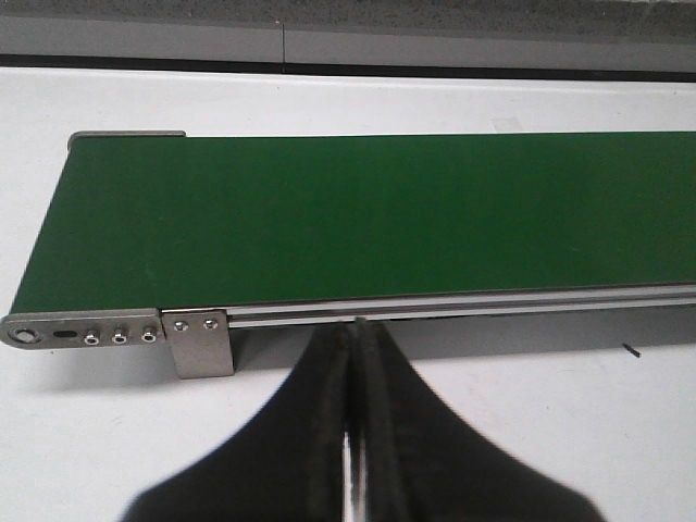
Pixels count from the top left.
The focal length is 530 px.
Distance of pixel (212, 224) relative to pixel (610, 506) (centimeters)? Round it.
28
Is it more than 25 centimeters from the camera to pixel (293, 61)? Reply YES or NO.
YES.
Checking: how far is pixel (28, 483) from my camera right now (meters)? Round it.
0.29
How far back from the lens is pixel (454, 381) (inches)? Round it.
14
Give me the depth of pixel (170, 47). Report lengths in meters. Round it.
0.56
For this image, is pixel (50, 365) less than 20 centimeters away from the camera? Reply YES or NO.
NO.
